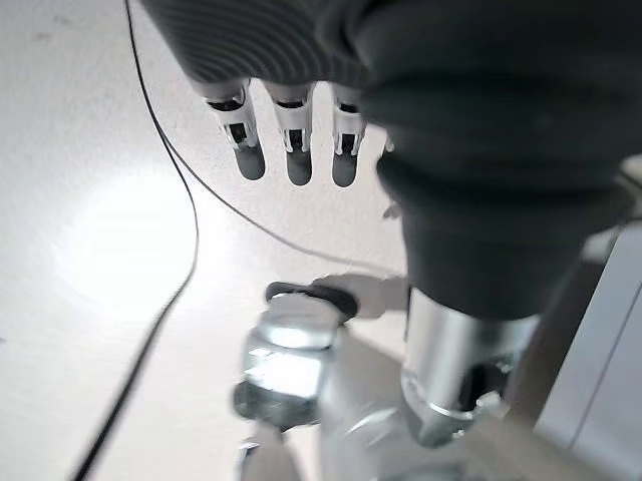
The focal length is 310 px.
- the spot at (227, 323) depth value: 63.2 cm.
- the floor at (273, 205) → the spot at (252, 297) length: 20.8 cm.
- depth at the floor at (273, 205): 68.5 cm.
- the spot at (40, 146) to the spot at (122, 184) dist: 17.4 cm.
